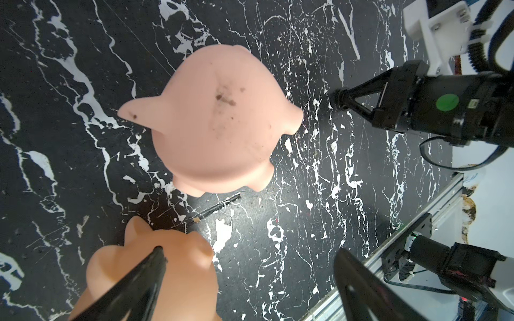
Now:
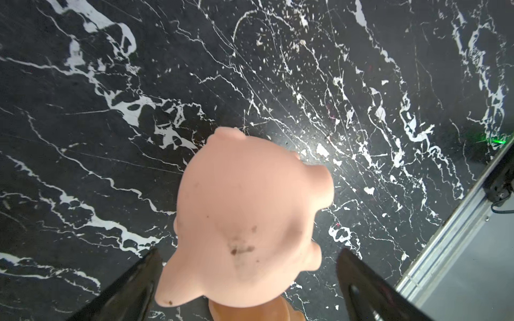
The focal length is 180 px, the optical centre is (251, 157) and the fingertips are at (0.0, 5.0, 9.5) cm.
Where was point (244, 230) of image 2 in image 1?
[235, 85]
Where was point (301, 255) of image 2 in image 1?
[261, 152]
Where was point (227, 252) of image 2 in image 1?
[213, 95]
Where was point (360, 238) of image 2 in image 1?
[288, 247]
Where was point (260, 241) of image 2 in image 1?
[242, 102]
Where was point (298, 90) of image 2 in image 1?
[290, 89]
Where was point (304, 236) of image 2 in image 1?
[271, 133]
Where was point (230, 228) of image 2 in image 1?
[225, 77]
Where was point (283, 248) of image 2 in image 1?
[254, 124]
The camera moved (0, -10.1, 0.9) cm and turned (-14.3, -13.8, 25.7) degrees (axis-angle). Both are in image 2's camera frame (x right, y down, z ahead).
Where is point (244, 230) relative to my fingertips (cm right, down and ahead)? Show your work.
In image 1: (235, 85)
Lens distortion: small
Without the rotation = (235, 85) rotated by (14.3, 13.8, -25.7) degrees = (234, 36)
Shift in y = 36 − 230 = -194 px
Pixels from centre = 36 − 157 = -121 px
Depth = (focal length × move down − pixels from centre × move ahead) ÷ shift = (180 × (-10.1) − (-121) × 0.9) ÷ (-194) = (-1818 − (-108.9)) ÷ (-194) = -1709.1 ÷ (-194) = 8.8 cm
Right of the camera ≈ -0.3 cm
Down from the camera ≈ 3.4 cm
From the fingertips = (right, down, depth) − fingertips = (-0.3, 3.4, 8.8) − (0.0, 5.0, 9.5) = (-0.3, -1.6, -0.7) cm
Between the fingers? no
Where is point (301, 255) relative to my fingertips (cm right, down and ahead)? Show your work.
In image 1: (261, 152)
Lens distortion: small
Without the rotation = (261, 152) rotated by (14.3, 13.8, -25.7) degrees = (292, 91)
Shift in y = 91 − 255 = -164 px
Pixels from centre = 91 − 157 = -66 px
Depth = (focal length × move down − pixels from centre × move ahead) ÷ shift = (180 × (-10.1) − (-66) × 0.9) ÷ (-164) = (-1818 − (-59.4)) ÷ (-164) = -1758.6 ÷ (-164) = 10.7 cm
Right of the camera ≈ 3.0 cm
Down from the camera ≈ 5.5 cm
From the fingertips = (right, down, depth) − fingertips = (3.0, 5.5, 10.7) − (0.0, 5.0, 9.5) = (3.0, 0.5, 1.2) cm
Between the fingers? maybe
